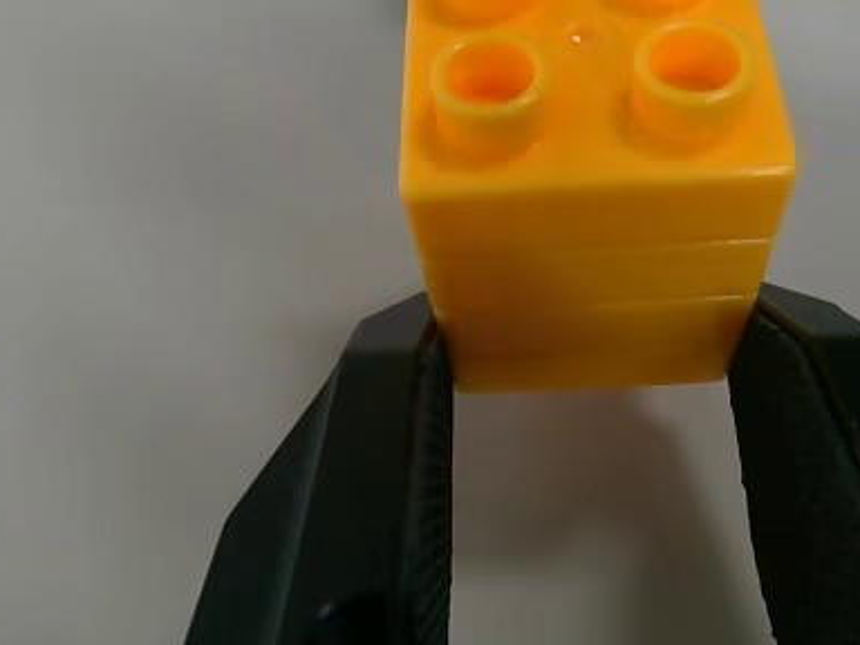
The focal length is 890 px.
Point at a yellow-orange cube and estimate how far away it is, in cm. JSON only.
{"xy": [601, 162], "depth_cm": 7.6}
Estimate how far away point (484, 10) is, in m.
0.09
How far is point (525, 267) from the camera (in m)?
0.08
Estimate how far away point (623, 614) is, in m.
0.09
